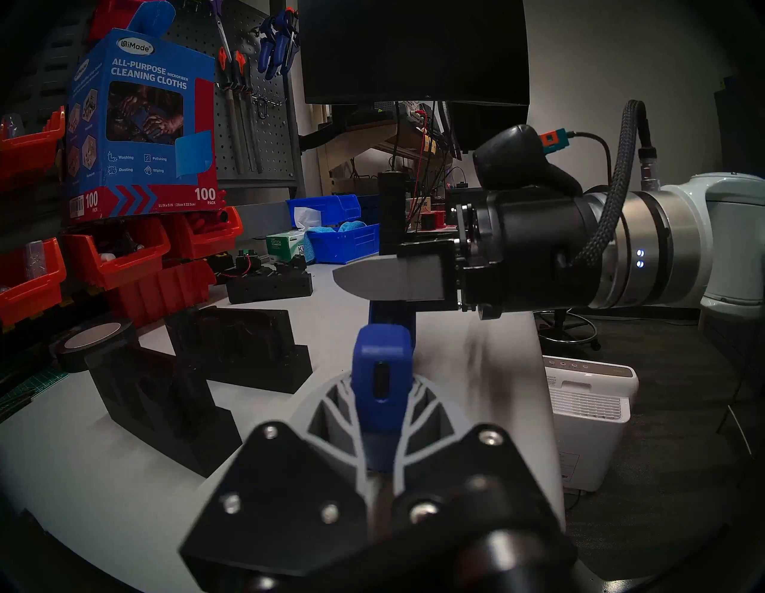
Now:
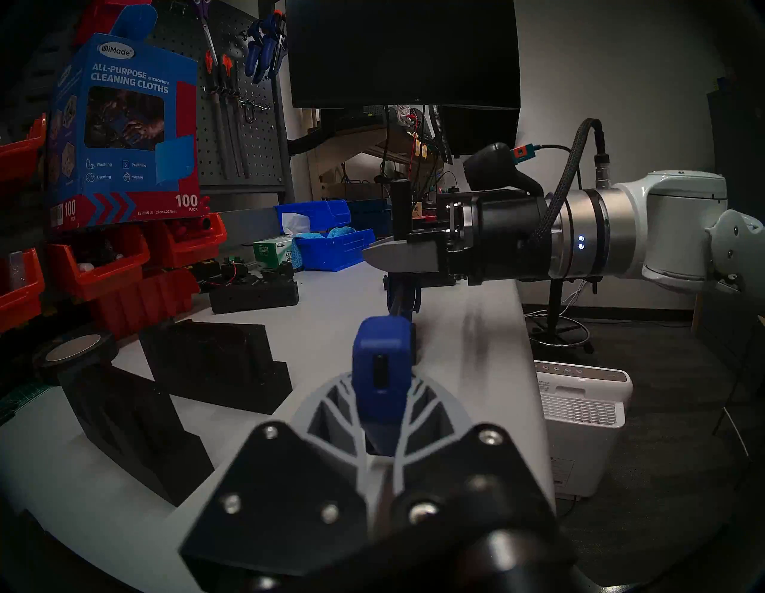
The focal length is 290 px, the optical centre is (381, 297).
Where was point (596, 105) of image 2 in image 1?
[602, 103]
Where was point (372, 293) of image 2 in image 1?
hidden
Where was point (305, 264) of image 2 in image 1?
[317, 257]
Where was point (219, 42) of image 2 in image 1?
[232, 38]
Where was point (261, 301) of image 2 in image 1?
[277, 291]
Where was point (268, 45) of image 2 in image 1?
[280, 42]
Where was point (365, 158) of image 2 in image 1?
[374, 154]
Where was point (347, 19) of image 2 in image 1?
[359, 17]
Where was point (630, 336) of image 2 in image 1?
[637, 333]
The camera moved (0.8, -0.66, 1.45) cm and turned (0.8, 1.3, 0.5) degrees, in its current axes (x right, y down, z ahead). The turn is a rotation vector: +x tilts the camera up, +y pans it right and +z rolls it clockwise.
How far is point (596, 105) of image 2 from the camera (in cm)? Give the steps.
In image 1: (602, 103)
Lens distortion: too large to triangulate
Depth ≈ 174.2 cm
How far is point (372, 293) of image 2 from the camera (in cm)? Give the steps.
In image 1: hidden, so can't triangulate
Depth ≈ 46.8 cm
